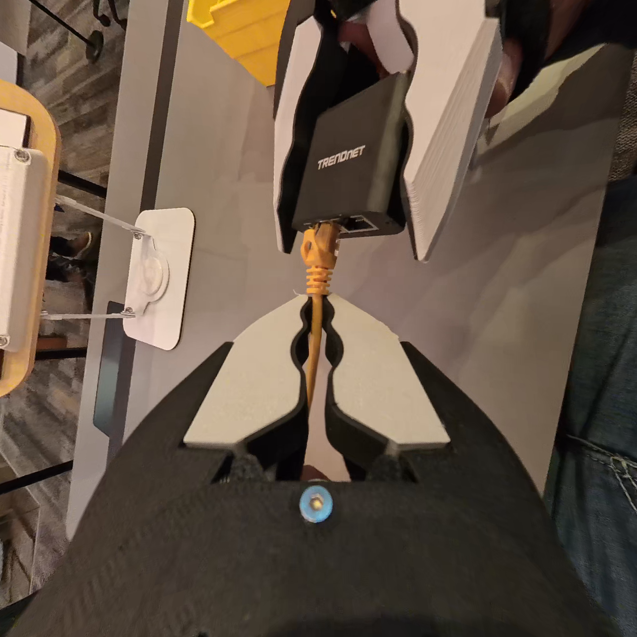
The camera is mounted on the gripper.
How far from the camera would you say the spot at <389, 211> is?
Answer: ~95 mm.
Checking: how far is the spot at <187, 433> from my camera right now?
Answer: ~65 mm.
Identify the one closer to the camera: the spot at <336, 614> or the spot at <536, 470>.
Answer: The spot at <336, 614>.
